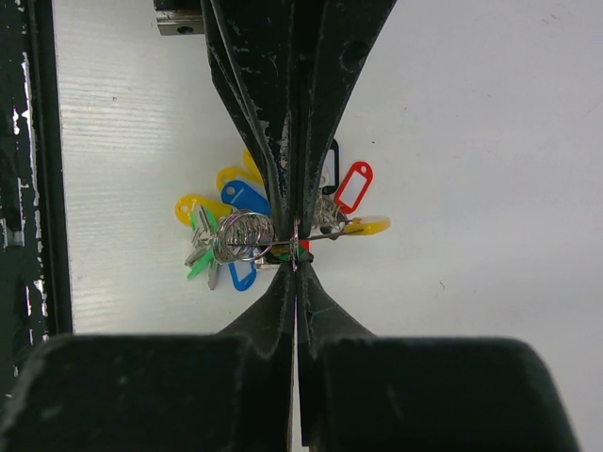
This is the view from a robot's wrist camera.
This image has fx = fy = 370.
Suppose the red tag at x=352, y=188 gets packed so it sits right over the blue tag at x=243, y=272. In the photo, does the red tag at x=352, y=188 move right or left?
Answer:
left
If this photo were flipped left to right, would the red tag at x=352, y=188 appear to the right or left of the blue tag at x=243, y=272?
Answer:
left
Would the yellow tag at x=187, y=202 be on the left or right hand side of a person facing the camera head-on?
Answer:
right
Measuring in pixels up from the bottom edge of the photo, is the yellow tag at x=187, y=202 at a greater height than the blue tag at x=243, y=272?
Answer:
yes
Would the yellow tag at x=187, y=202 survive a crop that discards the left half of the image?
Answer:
no
